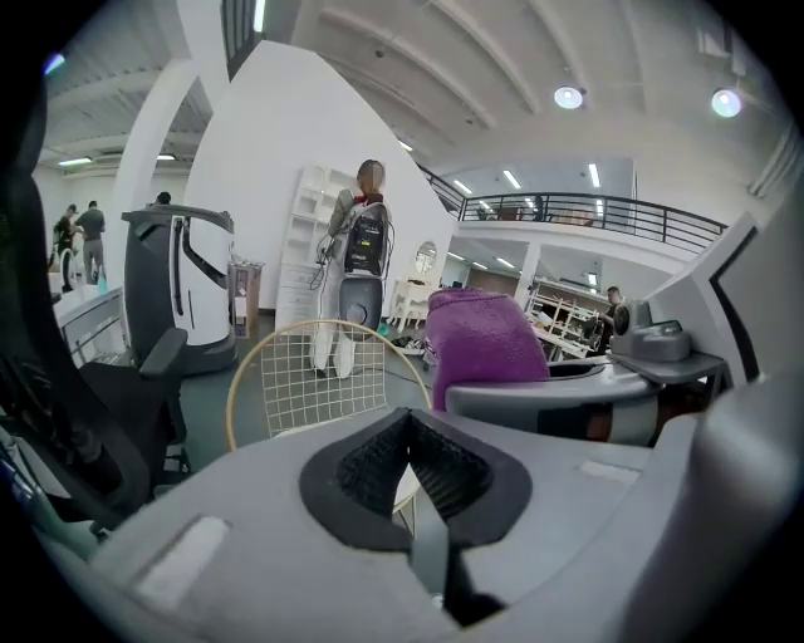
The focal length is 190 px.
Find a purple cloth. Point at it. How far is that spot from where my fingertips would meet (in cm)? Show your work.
Where the fingertips would meet: at (417, 403), depth ~ 11.0 cm
Purple cloth: at (481, 335), depth ~ 11.1 cm
Ahead = object depth - fingertip depth = 11.1 - 11.0 = 0.1 cm
Right of the fingertips ~ 3.9 cm
Down from the fingertips ~ -4.2 cm
Straight-line distance = sqrt(ahead**2 + right**2 + down**2) = sqrt(0.1**2 + 3.9**2 + (-4.2)**2) = 5.7 cm
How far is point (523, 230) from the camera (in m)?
3.805
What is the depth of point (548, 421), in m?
0.066
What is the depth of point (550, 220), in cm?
347.6
